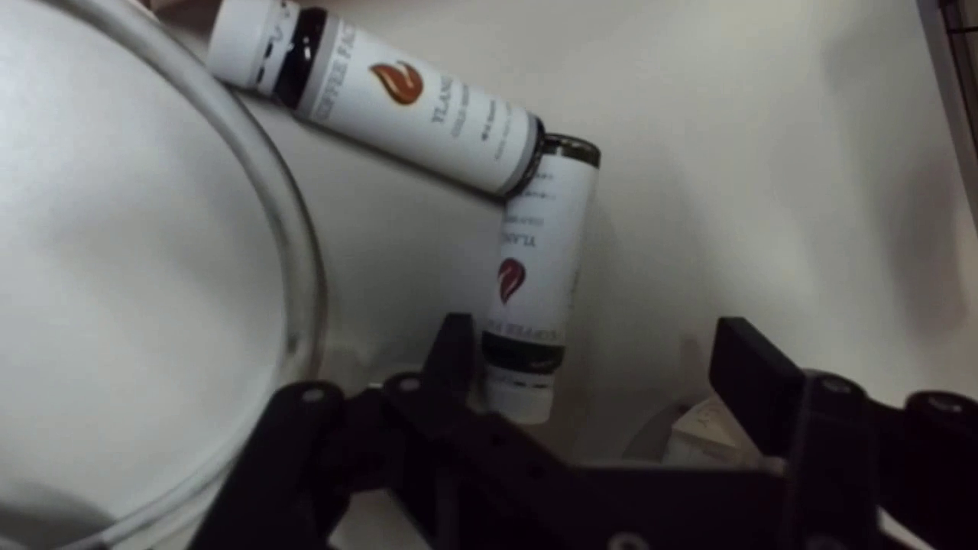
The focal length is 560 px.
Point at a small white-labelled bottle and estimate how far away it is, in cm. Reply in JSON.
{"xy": [293, 54], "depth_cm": 12.0}
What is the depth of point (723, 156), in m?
0.207
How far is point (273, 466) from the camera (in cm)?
9.2
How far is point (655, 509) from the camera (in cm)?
8.5
